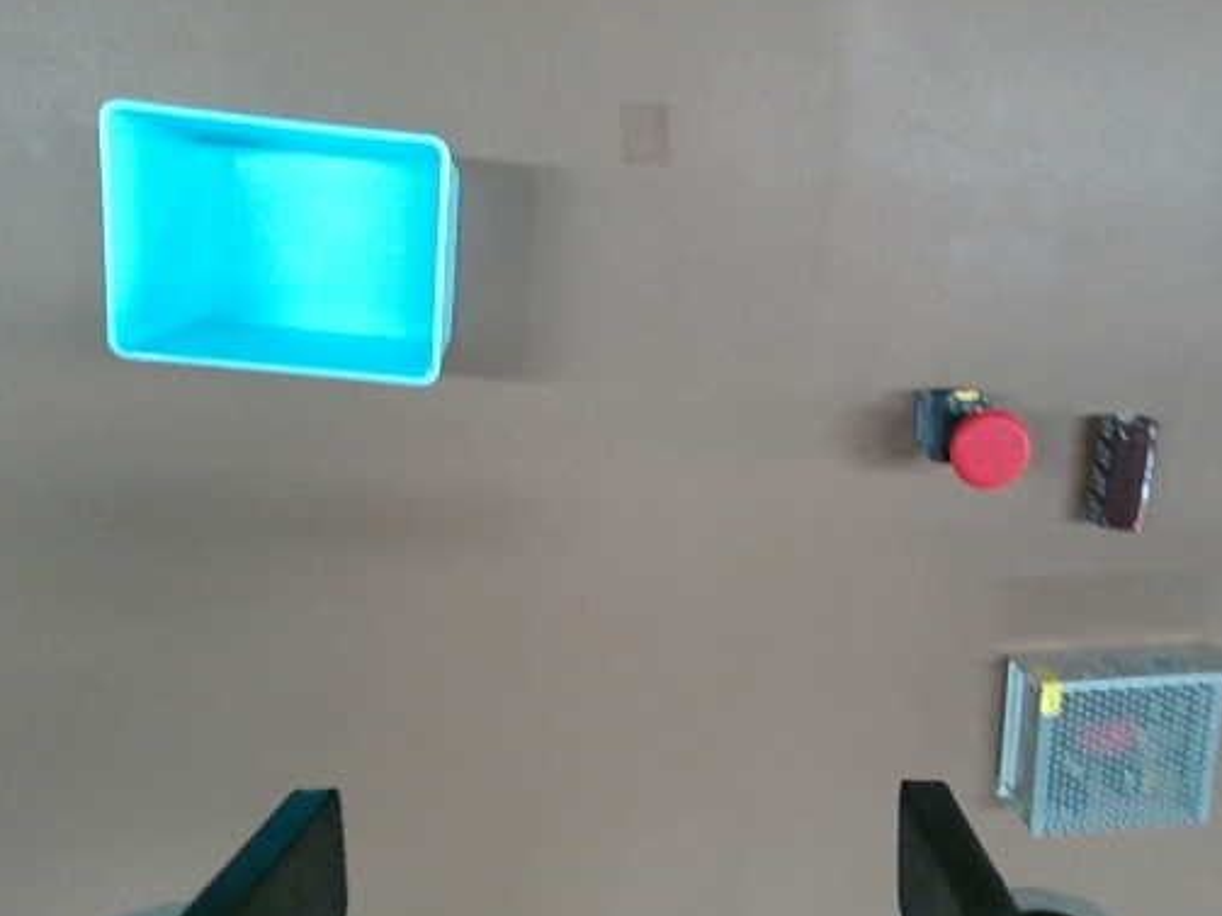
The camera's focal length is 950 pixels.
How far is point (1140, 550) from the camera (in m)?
0.55
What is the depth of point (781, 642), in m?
0.54
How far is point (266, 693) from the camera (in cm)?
52.5
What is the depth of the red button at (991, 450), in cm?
45.1
